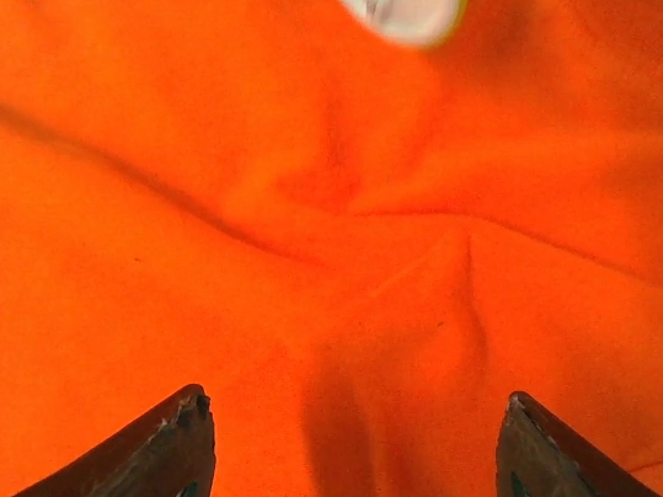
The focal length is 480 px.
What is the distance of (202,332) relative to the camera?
129 millimetres

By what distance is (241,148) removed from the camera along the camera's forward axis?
142 mm

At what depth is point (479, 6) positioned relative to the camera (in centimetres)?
15.7

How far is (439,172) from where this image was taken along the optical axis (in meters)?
0.142

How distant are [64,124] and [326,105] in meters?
0.076

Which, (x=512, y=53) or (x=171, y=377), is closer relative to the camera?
(x=171, y=377)

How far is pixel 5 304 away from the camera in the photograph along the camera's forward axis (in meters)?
0.129

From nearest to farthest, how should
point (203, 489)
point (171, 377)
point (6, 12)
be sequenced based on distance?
point (203, 489) < point (171, 377) < point (6, 12)

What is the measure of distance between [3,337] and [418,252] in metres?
0.112

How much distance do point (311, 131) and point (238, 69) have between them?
0.030 meters

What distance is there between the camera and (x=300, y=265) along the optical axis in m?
0.134

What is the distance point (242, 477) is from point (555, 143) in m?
0.131

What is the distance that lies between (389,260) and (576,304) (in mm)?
55

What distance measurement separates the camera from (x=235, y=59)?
148mm

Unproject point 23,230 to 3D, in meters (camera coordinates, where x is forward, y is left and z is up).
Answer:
(0.133, 0.084, 0.005)

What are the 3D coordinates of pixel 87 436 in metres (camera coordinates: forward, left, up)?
(0.123, 0.061, -0.047)

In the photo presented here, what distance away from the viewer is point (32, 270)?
0.431 feet

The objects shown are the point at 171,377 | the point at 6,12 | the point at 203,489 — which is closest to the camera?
the point at 203,489

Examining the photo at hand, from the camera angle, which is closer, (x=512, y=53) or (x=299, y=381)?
(x=299, y=381)

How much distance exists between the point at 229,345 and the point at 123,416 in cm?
3.1

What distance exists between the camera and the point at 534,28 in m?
0.156

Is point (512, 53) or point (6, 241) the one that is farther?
point (512, 53)

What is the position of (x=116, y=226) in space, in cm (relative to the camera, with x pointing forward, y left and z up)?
(13.4, 5.9, 0.6)
